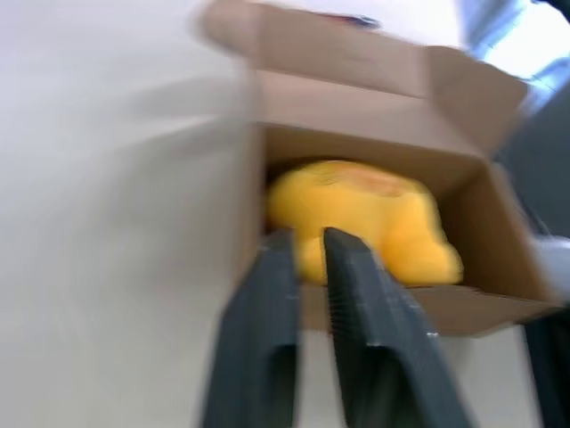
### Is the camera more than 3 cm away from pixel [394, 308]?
Yes

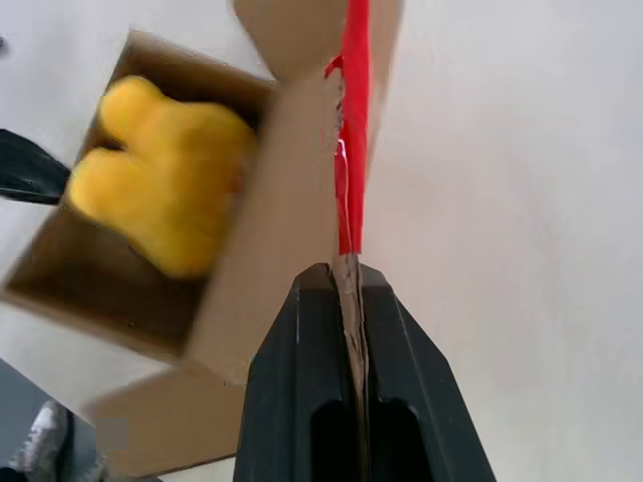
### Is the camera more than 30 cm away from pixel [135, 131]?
No

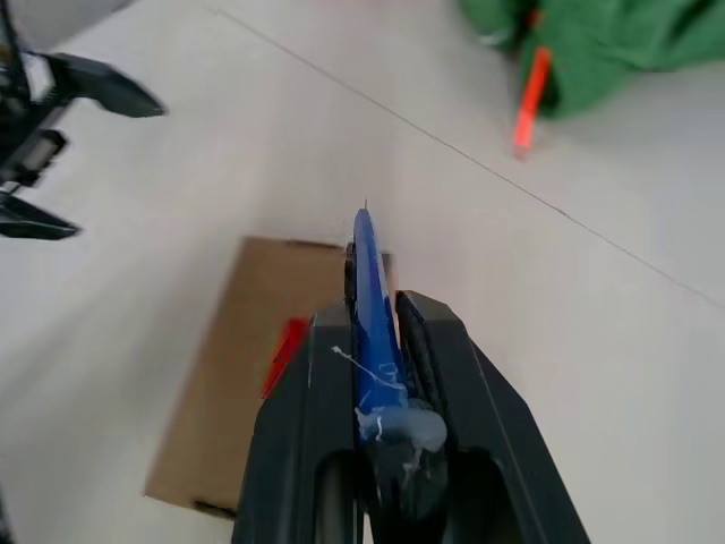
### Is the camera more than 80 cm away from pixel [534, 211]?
No

